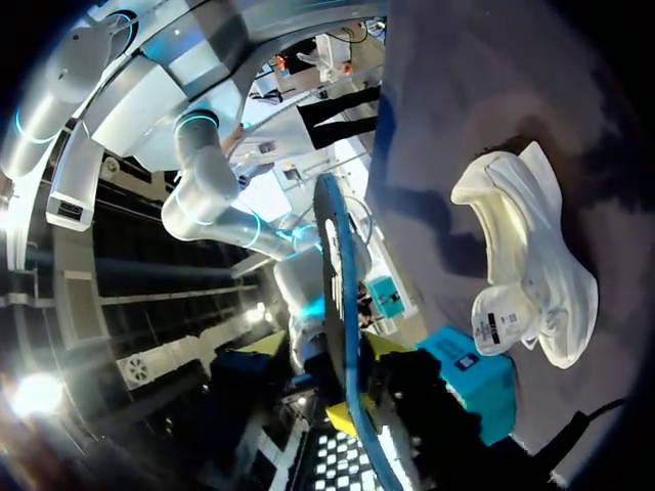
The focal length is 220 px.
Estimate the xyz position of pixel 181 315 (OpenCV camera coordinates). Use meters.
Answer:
(-3.476, 1.568, 4.225)

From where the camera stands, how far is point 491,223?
7.49 inches

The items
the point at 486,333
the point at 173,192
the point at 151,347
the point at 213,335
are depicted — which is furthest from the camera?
the point at 213,335

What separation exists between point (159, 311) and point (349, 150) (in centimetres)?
495.3

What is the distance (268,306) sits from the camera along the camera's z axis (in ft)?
22.484

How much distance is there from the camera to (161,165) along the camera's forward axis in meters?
0.486

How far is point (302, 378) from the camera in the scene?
0.682 ft

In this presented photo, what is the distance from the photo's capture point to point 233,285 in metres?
6.416

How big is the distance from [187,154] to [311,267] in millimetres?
372

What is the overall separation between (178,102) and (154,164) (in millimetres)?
281

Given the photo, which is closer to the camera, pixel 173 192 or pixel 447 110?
pixel 447 110

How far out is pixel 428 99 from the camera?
260mm

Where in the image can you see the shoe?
(532, 256)

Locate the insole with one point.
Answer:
(337, 276)

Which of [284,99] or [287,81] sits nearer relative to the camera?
[287,81]

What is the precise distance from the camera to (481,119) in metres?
0.186

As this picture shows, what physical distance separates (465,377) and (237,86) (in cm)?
88.4

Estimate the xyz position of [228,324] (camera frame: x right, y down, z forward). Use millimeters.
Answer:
(-2888, 2210, 5737)

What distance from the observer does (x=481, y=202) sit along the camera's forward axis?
185 mm
